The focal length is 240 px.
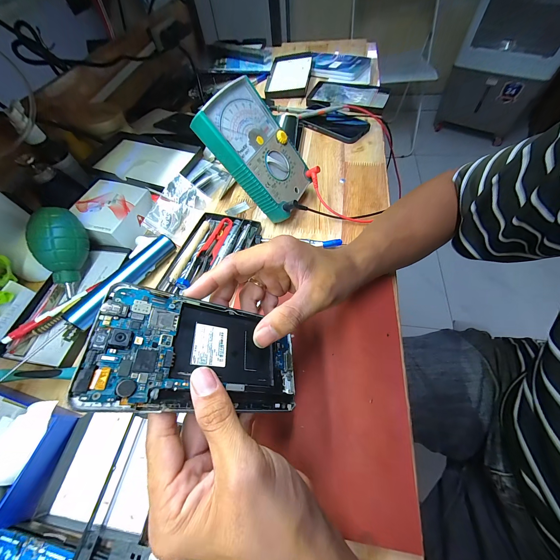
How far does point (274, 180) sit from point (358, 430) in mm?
313

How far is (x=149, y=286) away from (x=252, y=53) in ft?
2.564

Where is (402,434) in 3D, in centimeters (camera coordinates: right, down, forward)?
(11.5, 14.4, 22.5)

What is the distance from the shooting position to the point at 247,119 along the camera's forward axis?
0.320 metres

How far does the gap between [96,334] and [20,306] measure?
293 mm

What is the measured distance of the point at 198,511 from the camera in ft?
0.412

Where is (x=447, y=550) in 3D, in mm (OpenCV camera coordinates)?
(234, 379, 337)

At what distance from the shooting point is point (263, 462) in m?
0.132

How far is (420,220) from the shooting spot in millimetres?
286

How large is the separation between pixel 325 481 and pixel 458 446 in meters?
0.294

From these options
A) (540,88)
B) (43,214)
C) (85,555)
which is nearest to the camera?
(85,555)

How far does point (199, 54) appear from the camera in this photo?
29.36 inches

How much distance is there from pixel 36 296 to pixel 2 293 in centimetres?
4.1

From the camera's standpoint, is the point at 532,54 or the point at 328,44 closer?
the point at 328,44

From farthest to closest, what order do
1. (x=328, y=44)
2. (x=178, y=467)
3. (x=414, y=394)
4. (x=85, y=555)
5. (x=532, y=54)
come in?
(x=532, y=54), (x=328, y=44), (x=414, y=394), (x=85, y=555), (x=178, y=467)

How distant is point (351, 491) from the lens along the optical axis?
20.4 centimetres

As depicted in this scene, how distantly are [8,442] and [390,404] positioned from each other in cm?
34.9

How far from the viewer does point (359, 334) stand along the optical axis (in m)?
0.265

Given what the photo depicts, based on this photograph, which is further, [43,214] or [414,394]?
[414,394]

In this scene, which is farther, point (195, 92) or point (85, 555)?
point (195, 92)

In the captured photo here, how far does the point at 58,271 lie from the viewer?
31.2 cm

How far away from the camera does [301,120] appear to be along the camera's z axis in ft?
1.666

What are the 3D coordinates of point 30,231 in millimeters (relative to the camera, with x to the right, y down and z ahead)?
(-307, -60, 295)
